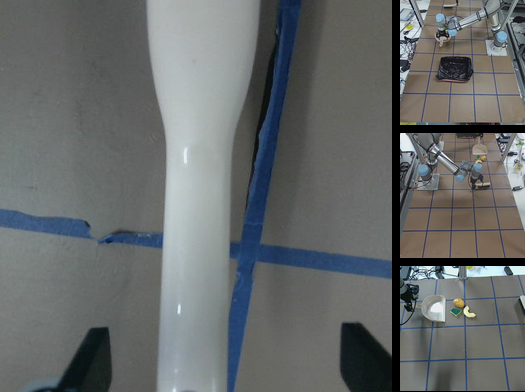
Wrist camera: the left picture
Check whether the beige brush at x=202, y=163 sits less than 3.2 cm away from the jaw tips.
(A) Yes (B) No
(B) No
